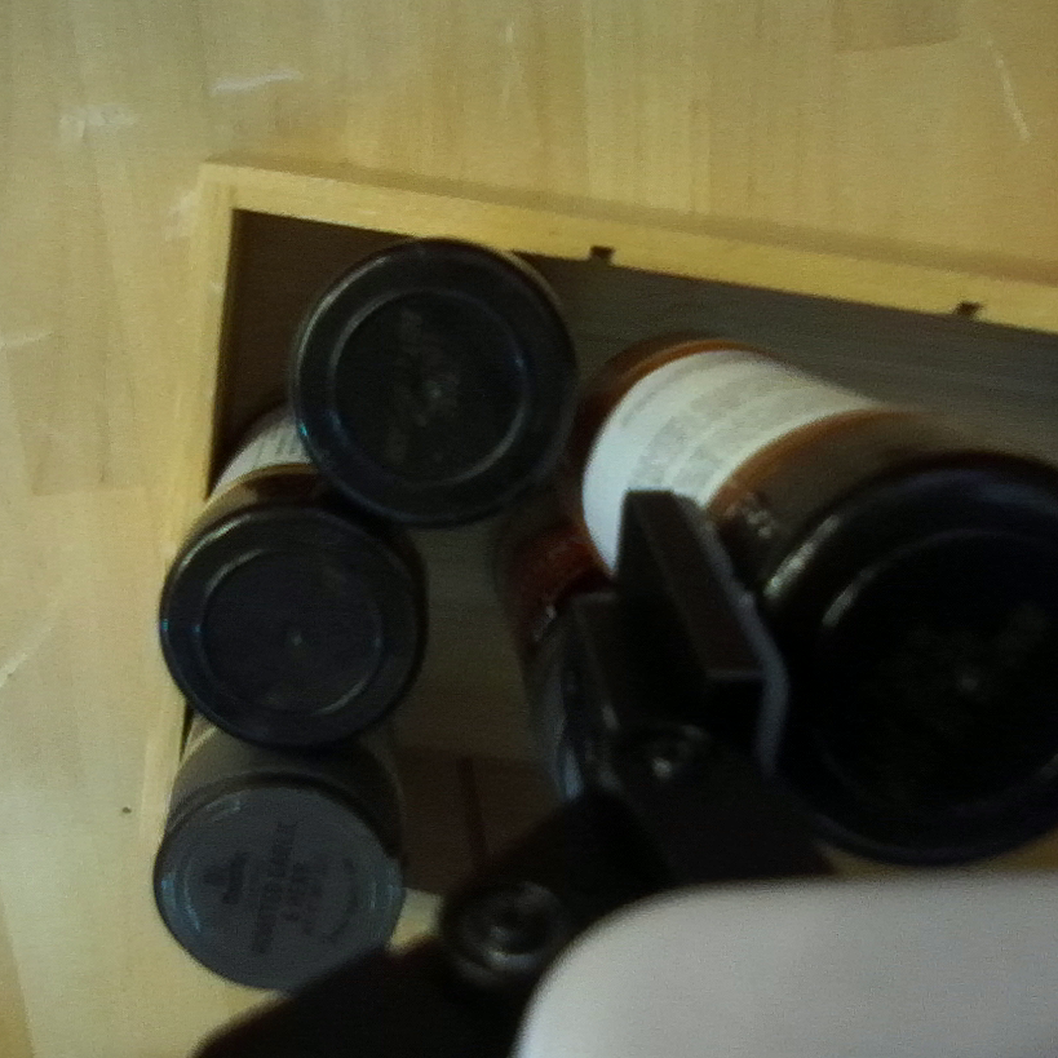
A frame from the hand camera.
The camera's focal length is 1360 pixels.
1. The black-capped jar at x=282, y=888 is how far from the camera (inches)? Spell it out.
Nine inches
